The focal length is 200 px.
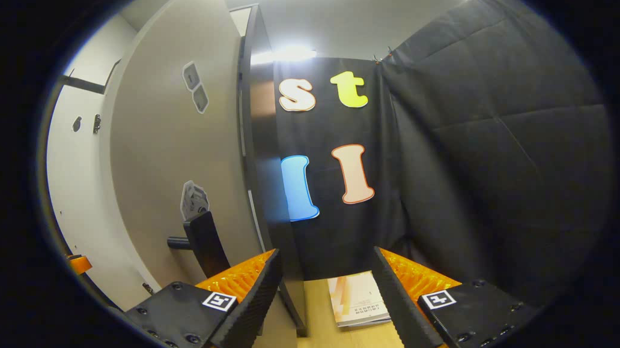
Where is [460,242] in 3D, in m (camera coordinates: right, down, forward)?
(0.614, 0.332, 0.563)

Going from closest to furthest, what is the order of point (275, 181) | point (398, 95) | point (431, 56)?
1. point (275, 181)
2. point (431, 56)
3. point (398, 95)

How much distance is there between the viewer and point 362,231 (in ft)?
2.973

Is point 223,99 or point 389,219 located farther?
point 389,219

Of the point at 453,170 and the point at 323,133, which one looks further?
the point at 323,133

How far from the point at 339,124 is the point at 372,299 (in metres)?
0.889

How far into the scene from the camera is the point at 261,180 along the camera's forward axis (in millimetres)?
343

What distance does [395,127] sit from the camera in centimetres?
93.8

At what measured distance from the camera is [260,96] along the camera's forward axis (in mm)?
387

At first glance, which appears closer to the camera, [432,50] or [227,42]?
[227,42]

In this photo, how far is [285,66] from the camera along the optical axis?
881 mm

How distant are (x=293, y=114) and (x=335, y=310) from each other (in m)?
0.923

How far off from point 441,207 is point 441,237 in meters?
0.159

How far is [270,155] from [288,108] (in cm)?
50.1

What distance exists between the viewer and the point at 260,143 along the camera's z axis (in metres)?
0.368

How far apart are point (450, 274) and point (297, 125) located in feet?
3.560

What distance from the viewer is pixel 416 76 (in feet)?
2.319

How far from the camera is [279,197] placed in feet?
1.645

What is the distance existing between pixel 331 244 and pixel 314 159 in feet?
1.531

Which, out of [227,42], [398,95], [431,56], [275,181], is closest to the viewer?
[227,42]

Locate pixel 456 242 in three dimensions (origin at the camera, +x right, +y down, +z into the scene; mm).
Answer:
(609, 335, 586)

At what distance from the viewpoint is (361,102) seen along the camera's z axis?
972 millimetres

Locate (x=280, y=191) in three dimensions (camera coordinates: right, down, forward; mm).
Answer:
(-85, 57, 550)
